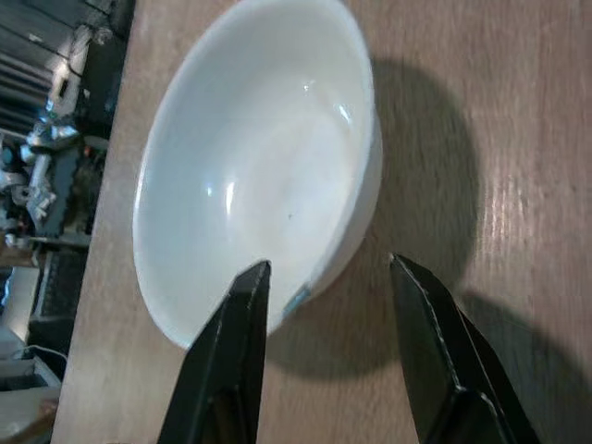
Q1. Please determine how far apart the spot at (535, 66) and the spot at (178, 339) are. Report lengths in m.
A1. roughly 0.163 m

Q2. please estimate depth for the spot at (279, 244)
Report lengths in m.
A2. roughly 0.184 m

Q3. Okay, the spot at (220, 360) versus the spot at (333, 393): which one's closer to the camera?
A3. the spot at (220, 360)

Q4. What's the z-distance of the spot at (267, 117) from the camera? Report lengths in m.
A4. roughly 0.197 m

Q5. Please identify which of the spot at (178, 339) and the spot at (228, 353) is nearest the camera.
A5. the spot at (228, 353)

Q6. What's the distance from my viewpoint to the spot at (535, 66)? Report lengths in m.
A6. roughly 0.122 m

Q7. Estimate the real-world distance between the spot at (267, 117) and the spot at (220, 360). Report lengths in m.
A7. roughly 0.150 m

